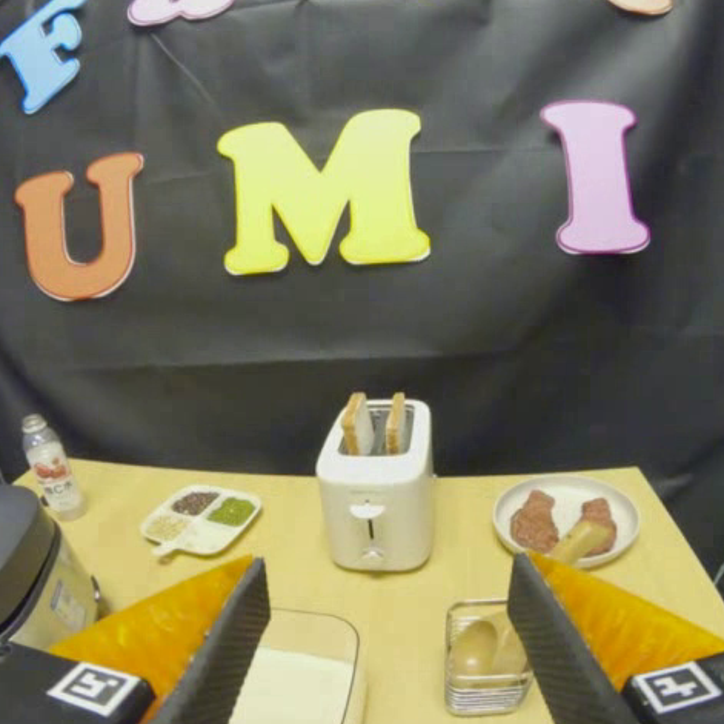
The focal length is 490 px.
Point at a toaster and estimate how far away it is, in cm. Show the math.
Location: (378, 488)
Edges: (320, 485), (434, 485)
Apparent span = 434 - 320 = 114 px
True span ≈ 12.8 cm
Depth = focal length · true span / apparent span = 490 · 12.8 / 114 = 55.0 cm
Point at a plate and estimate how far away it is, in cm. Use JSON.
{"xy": [571, 488], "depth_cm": 67.6}
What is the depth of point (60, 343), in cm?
87.5
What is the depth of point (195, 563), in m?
0.597
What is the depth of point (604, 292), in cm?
79.0
